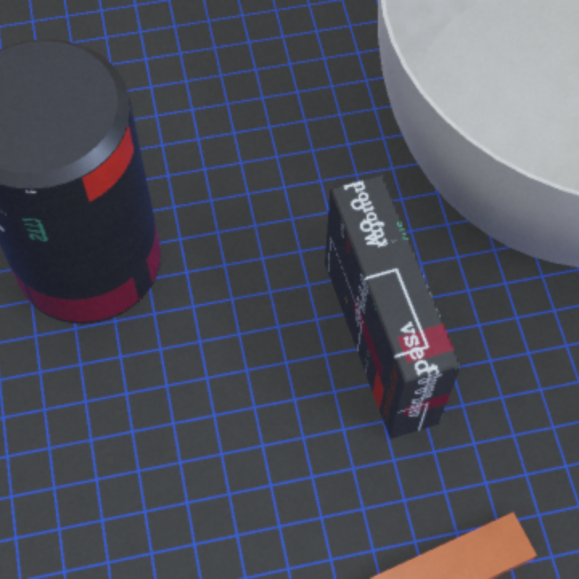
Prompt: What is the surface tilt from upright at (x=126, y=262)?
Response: about 0 degrees

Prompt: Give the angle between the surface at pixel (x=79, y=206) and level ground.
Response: about 90 degrees

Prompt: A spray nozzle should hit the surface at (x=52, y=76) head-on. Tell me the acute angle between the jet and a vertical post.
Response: about 0 degrees

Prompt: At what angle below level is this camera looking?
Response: about 64 degrees

